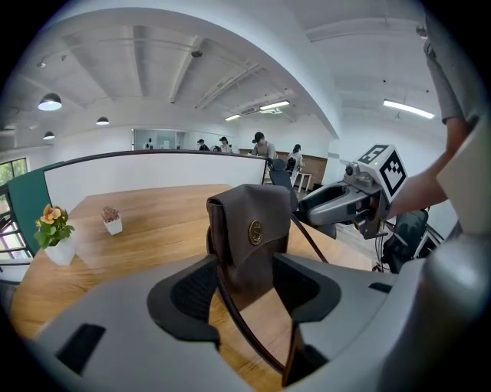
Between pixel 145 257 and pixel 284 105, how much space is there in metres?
5.204

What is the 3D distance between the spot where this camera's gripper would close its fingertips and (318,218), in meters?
0.112

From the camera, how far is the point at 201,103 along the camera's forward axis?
4.414 m

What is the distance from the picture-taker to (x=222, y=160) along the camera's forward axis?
910 millimetres

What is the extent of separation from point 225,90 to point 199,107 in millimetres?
2032

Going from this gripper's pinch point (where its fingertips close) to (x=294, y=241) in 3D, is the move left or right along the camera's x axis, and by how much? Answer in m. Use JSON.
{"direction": "right", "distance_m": 0.157}

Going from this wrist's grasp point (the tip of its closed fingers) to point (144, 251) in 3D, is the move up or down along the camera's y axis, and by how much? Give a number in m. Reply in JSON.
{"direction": "down", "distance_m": 0.090}

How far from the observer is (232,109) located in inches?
197.93

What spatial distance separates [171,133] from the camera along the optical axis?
5488mm

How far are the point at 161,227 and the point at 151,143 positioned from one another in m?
7.690

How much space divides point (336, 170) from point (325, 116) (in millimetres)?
2160

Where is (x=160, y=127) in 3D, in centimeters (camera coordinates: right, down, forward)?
(-431.7, -345.2, 457.1)

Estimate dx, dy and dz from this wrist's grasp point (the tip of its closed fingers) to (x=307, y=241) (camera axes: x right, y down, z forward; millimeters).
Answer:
(210, 107, 255)

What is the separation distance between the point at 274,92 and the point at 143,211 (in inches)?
192.52

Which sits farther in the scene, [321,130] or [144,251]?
[321,130]

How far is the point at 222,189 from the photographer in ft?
2.610

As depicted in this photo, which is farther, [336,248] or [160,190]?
[160,190]

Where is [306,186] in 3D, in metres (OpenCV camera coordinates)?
(2.463, -0.398, 4.354)

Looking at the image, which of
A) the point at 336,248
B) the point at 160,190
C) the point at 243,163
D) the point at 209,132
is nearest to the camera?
the point at 336,248

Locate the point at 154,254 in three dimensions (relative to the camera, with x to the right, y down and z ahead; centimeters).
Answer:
(-23.0, 14.6, 23.1)

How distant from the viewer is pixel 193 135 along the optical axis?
218.36 inches

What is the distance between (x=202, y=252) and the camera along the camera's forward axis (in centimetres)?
27.4

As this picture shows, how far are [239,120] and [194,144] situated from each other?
109.00 inches

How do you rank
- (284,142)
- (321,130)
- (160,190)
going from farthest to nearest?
(284,142)
(321,130)
(160,190)

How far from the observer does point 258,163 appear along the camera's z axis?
1166 mm

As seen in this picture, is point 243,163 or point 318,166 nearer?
point 243,163

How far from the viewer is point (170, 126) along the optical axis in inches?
183.51
